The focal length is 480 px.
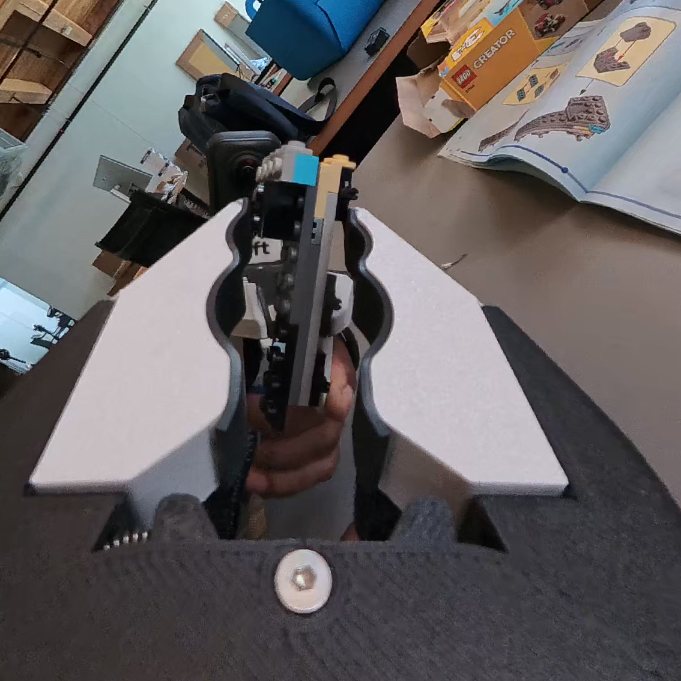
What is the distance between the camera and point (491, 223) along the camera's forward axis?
1.039 feet

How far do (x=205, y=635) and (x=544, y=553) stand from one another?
3.9 centimetres

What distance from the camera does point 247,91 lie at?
87.4 cm

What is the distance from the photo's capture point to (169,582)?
55 millimetres

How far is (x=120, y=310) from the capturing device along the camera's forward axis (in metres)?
0.089

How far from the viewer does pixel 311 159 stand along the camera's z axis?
0.414 feet

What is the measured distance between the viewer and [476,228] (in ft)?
1.078

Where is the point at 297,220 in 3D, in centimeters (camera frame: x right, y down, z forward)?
(-1.3, -3.7, 13.9)

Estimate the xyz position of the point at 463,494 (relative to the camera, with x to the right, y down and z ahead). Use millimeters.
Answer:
(16, 19, 70)

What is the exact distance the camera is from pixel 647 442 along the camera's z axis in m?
0.190

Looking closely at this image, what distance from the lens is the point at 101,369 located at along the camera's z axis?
0.078 metres

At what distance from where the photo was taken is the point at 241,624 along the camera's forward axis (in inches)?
2.09

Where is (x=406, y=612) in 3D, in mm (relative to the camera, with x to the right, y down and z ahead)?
(6, 26, 55)
